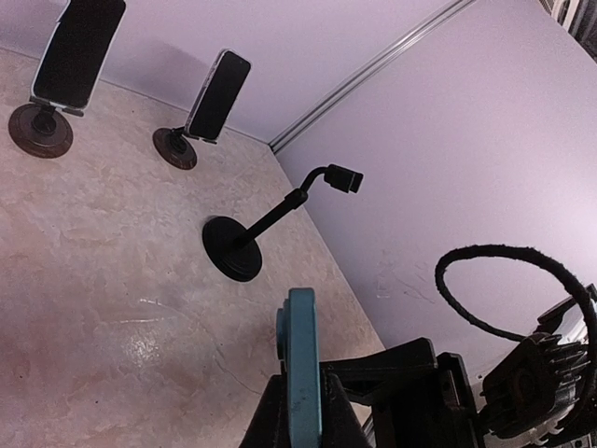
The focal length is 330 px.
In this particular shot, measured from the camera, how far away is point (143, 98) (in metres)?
0.543

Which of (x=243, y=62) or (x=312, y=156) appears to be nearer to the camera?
(x=243, y=62)

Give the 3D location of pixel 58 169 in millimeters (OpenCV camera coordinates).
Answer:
(-285, -65, 313)

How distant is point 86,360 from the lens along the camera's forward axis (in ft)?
0.761

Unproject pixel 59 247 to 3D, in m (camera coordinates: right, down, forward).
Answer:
(-0.241, 0.023, 0.270)

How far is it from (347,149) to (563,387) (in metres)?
0.865

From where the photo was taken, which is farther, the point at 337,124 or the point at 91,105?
the point at 337,124

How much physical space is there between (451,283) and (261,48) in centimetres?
70.7

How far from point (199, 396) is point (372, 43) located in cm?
87.3

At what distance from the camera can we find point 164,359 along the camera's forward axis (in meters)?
0.301

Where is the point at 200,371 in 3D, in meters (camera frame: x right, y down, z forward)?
(-0.110, 0.161, 0.328)

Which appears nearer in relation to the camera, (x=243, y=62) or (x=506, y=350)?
(x=243, y=62)

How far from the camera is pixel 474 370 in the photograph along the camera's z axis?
0.708m

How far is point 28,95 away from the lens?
12.36 inches

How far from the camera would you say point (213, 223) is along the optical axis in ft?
1.615

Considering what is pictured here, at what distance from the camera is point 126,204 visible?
380mm

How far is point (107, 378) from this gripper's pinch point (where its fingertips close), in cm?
24.2

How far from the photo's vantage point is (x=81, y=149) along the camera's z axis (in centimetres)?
36.0

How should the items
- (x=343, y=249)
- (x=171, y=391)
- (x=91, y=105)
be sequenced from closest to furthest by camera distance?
(x=171, y=391) → (x=91, y=105) → (x=343, y=249)

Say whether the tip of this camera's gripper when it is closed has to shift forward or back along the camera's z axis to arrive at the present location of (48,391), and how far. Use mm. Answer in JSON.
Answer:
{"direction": "forward", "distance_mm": 93}

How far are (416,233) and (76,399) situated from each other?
0.783 metres

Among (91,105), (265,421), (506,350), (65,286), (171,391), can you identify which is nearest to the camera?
(265,421)

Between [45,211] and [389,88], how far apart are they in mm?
860

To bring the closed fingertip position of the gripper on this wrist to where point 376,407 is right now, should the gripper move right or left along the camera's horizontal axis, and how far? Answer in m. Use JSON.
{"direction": "right", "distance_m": 0.051}

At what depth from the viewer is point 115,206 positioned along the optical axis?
0.363 metres

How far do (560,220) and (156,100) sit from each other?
37.16 inches

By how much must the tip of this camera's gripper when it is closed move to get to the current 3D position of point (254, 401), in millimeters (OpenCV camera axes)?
(-56, 163, 263)
